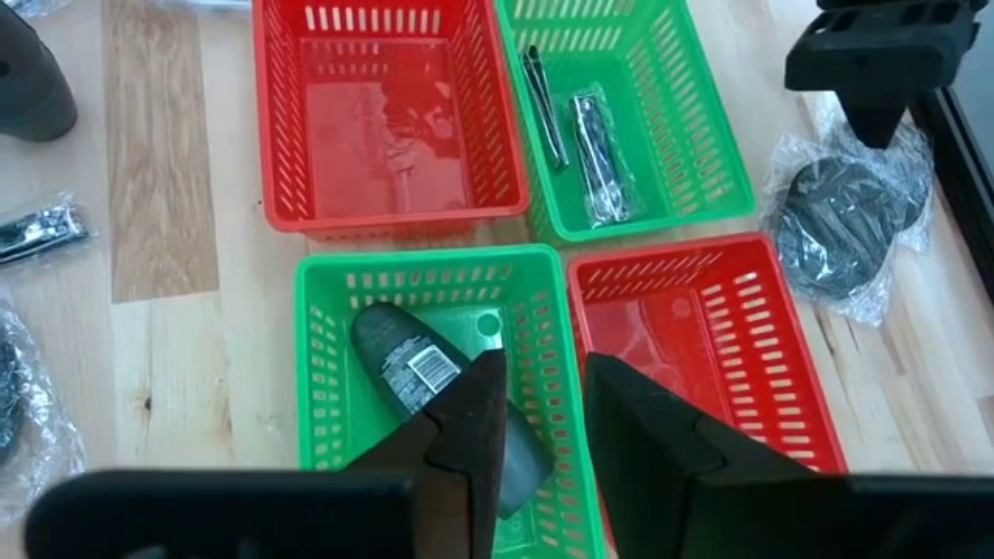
the dark bottle at pixel x=407, y=365 left/right from fingers (cm; count right as positive): -5
the dark bottle at pixel x=407, y=365 along-axis distance ahead of gripper (cm): 10
